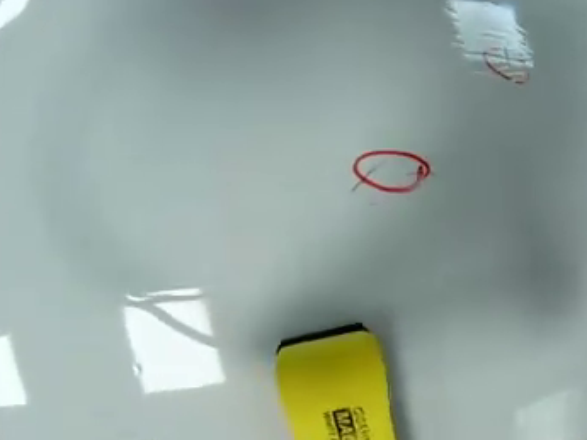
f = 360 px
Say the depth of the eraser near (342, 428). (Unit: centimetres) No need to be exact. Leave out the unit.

14

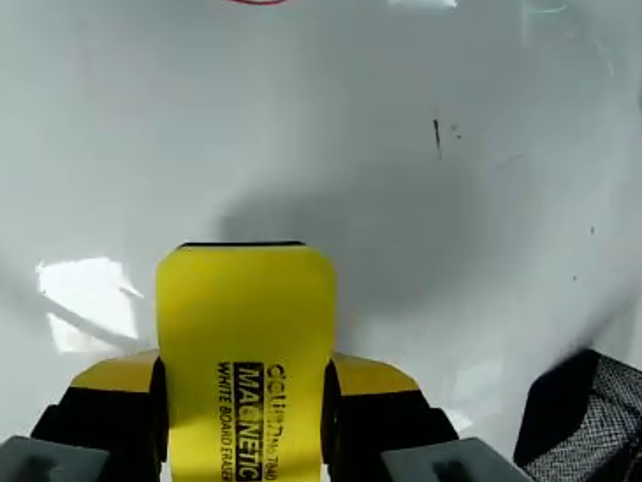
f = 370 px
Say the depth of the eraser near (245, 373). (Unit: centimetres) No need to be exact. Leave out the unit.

9

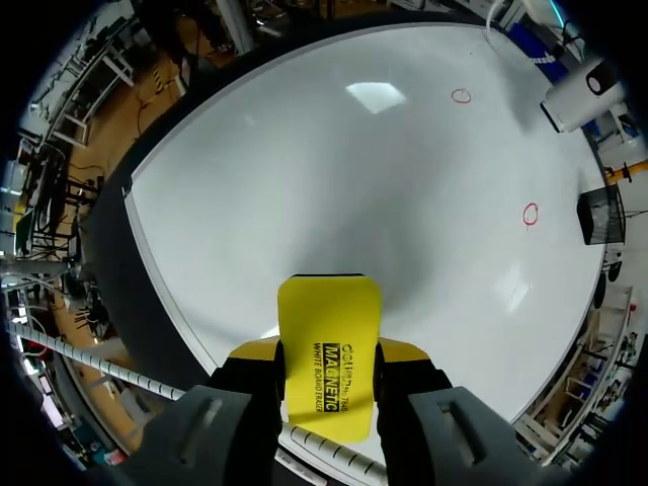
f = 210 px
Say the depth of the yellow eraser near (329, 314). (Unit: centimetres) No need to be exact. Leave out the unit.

9

